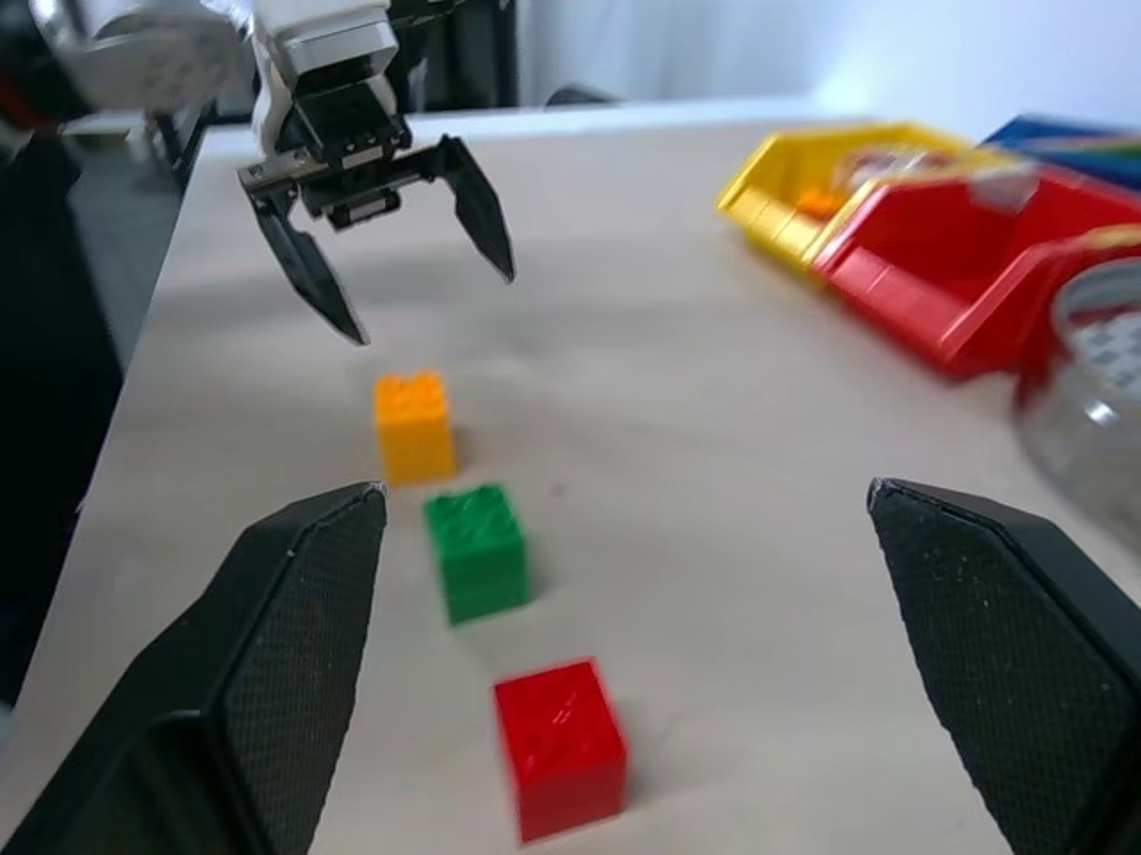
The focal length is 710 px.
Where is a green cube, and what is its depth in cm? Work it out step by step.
Pixel: (476, 551)
Endpoints: (466, 490), (495, 613)
Size in the image = √((495 - 466)² + (613 - 490)²) = 126 px
Real size ≈ 4.5 cm
Distance from the camera = focal length · real size / size in the image = 710 · 4.5 / 126 = 25.4 cm
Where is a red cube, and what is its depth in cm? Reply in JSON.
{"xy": [562, 745], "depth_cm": 18.1}
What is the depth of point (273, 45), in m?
0.271
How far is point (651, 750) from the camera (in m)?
0.214
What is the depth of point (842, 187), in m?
0.531
